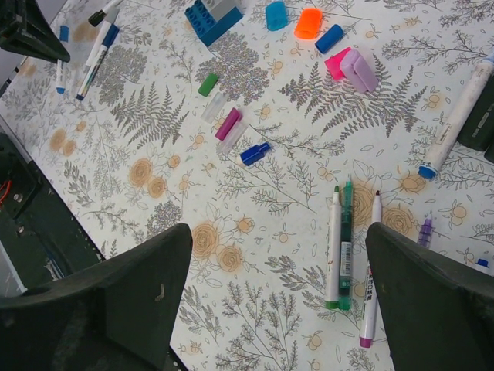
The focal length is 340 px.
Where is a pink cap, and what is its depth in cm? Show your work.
Location: (235, 116)
Edge pixels: (216, 137), (238, 111)
Span in the image = sqrt((238 - 216)^2 + (137 - 111)^2) = 34 px
True span ≈ 3.9 cm
Distance = focal length * true span / span in the image = 340 * 3.9 / 34 = 39.0 cm
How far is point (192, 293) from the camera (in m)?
0.361
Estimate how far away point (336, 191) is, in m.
0.320
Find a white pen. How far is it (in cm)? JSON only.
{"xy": [441, 146], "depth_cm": 28.4}
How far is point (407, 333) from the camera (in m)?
0.102
